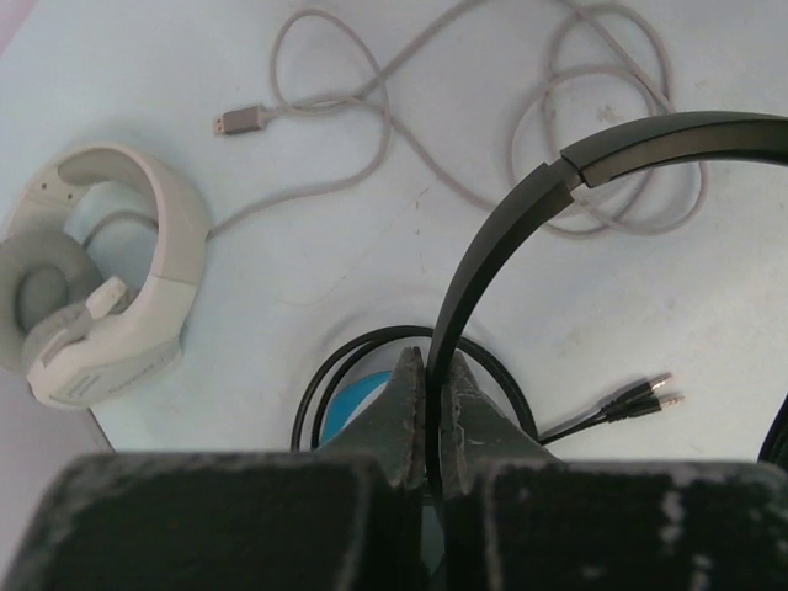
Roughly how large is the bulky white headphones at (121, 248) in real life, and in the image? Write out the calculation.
Actual size ≈ 18.5 cm
Edge pixels: (20, 374), (180, 176)
Size in the image = √((180 - 20)² + (374 - 176)²) = 255 px
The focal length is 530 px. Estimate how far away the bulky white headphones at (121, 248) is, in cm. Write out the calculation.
Distance from the camera = focal length × actual size / size in the image = 530 × 18.5 / 255 = 38.5 cm
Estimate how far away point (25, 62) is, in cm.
49.3
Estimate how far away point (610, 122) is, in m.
0.331
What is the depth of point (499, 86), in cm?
35.2
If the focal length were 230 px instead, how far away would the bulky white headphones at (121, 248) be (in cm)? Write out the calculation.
Distance from the camera = focal length × actual size / size in the image = 230 × 18.5 / 255 = 16.7 cm
